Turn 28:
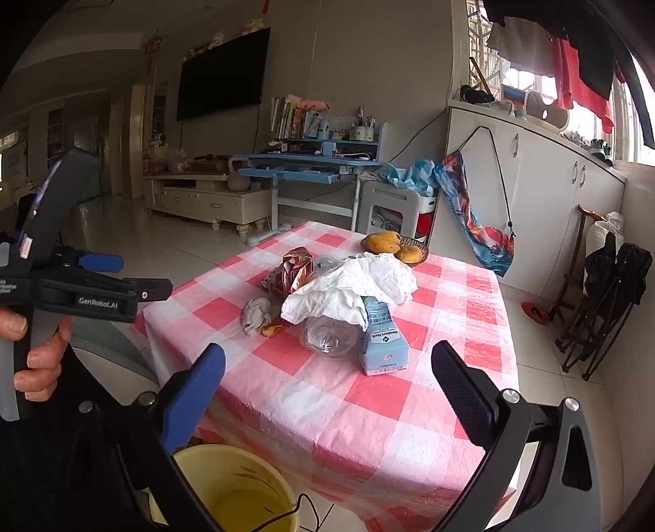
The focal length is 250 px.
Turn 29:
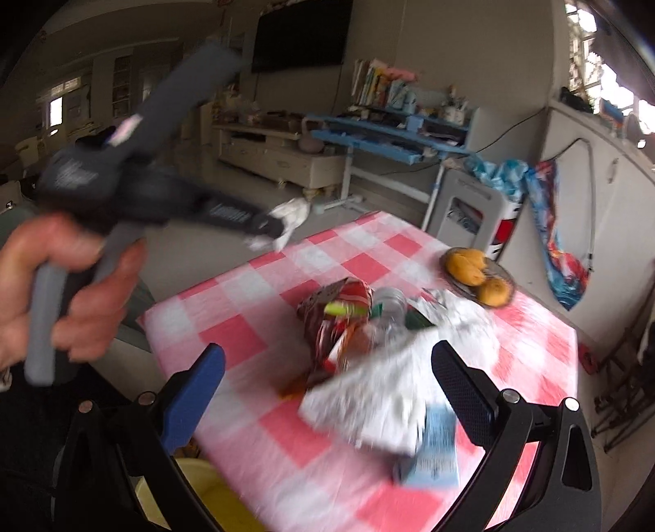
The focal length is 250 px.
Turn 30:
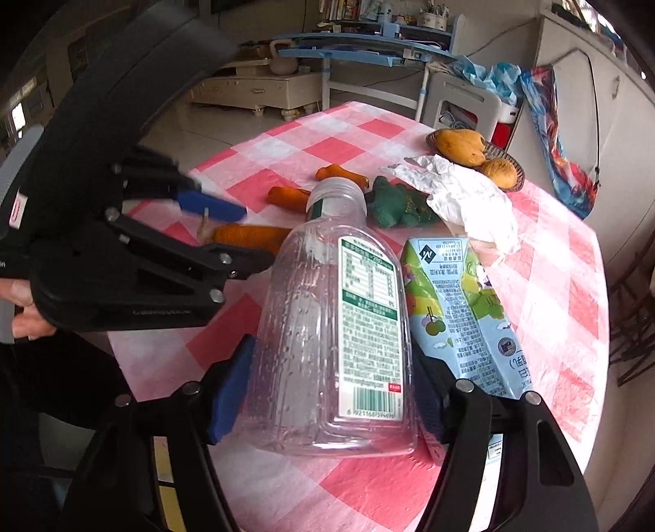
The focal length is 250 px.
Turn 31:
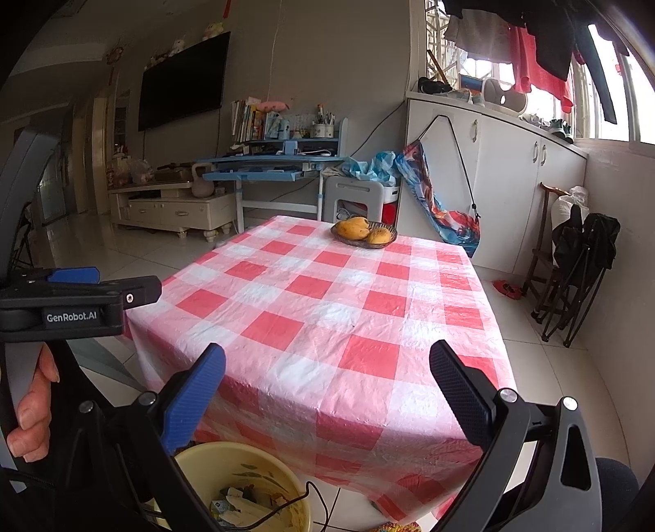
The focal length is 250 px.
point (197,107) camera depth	145 cm
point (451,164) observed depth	110 cm
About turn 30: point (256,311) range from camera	16 cm
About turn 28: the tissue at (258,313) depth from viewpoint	32 cm
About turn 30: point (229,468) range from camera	10 cm
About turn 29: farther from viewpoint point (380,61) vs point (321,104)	point (321,104)
